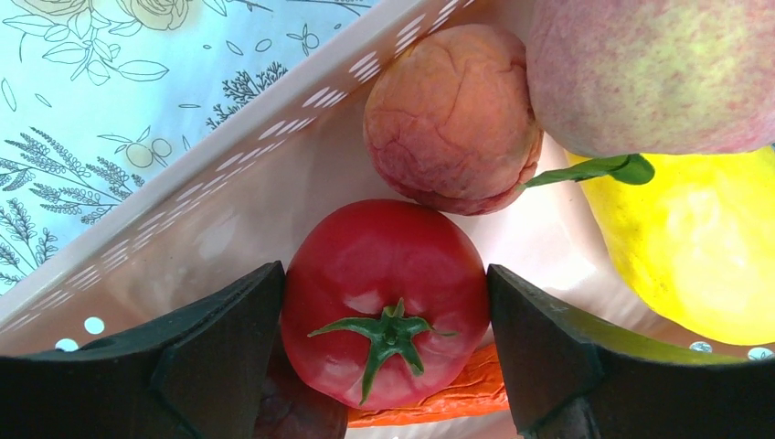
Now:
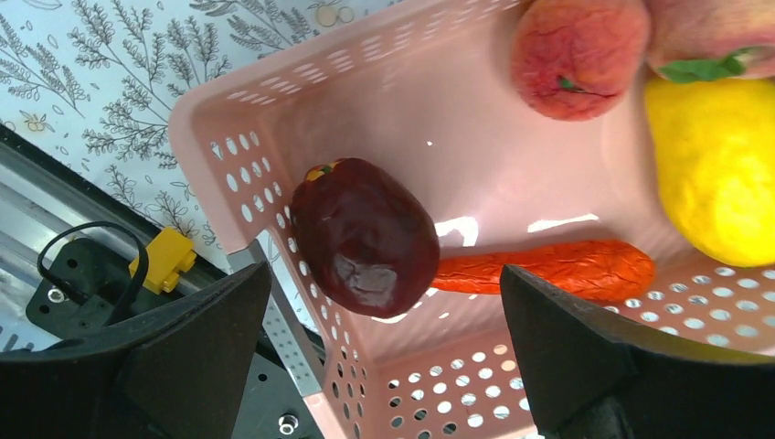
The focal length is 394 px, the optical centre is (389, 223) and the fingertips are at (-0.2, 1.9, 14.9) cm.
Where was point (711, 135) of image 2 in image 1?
[653, 202]
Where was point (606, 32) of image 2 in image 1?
[443, 142]
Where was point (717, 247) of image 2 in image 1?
[696, 328]
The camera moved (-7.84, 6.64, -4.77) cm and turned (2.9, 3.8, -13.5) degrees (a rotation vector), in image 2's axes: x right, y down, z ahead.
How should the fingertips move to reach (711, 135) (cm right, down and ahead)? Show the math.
Same point in image 1: (653, 202)
Lens distortion: small
Corrected for the turn = (653, 202) rotated by (-2.9, -3.8, 13.5) degrees = (613, 279)
Disparity in y = 279 − 135 = 144 px
Pixels from centre = 279 − 223 = 56 px
Depth = (focal length × move down − pixels from centre × move ahead) ÷ disparity = (394 × 6.64 − 56 × (-4.77)) ÷ 144 = (2616.16 − (-267.12)) ÷ 144 = 2883.28 ÷ 144 = 20.0 cm
Right of the camera ≈ 16.6 cm
Down from the camera ≈ -4.5 cm
From the fingertips = (right, down, depth) − fingertips = (16.6, -4.5, 20.0) − (-0.2, 1.9, 14.9) = (16.8, -6.4, 5.1) cm
Between the fingers? no
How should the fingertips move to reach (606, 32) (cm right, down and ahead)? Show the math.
Same point in image 1: (443, 142)
Lens distortion: small
Corrected for the turn = (443, 142) rotated by (-2.9, -3.8, 13.5) degrees = (431, 174)
Disparity in x = 431 − 606 = -175 px
Pixels from centre = 431 − 389 = 42 px
Depth = (focal length × move right − pixels from centre × move ahead) ÷ disparity = (394 × (-7.84) − 42 × (-4.77)) ÷ (-175) = (-3088.96 − (-200.34)) ÷ (-175) = -2888.62 ÷ (-175) = 16.5 cm
Right of the camera ≈ 9.2 cm
Down from the camera ≈ -8.1 cm
From the fingertips = (right, down, depth) − fingertips = (9.2, -8.1, 16.5) − (-0.2, 1.9, 14.9) = (9.4, -10.0, 1.6) cm
Between the fingers? no
